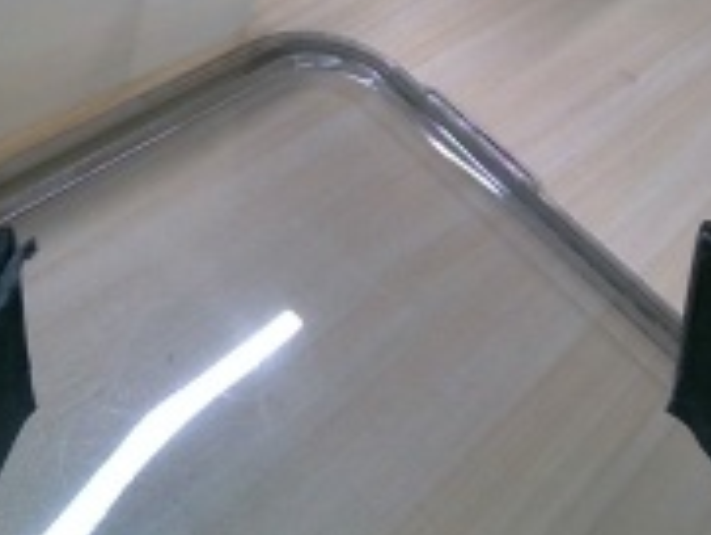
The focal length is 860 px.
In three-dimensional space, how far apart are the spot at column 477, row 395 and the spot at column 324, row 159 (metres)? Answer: ~0.067 m
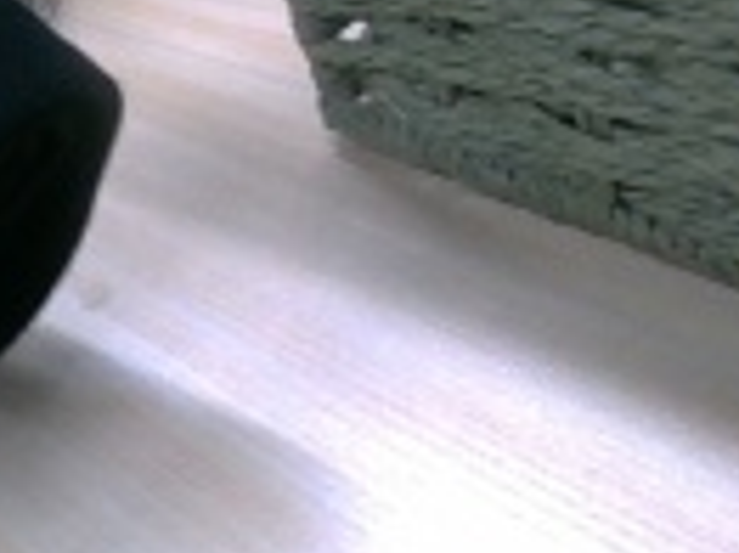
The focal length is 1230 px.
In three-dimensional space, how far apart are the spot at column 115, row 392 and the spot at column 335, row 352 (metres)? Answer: ~0.037 m
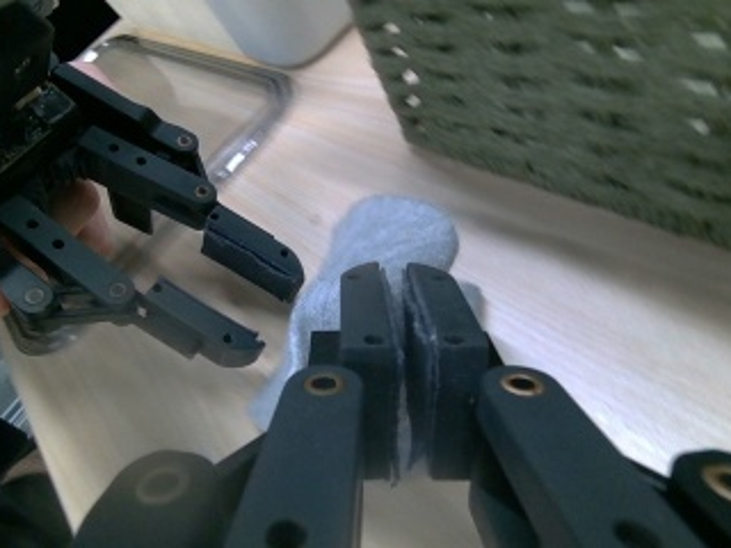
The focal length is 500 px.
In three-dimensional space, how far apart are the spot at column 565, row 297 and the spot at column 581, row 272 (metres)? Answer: ~0.010 m
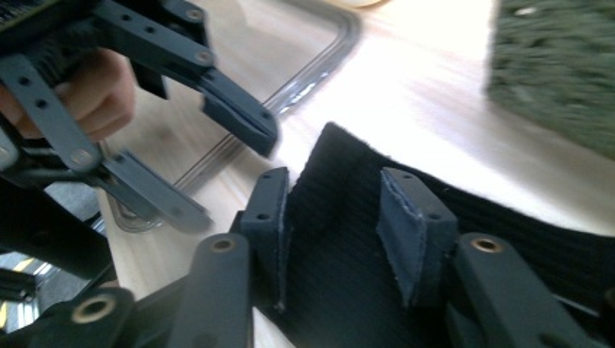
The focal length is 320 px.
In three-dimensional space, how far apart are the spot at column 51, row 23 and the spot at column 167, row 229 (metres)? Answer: ~0.111 m
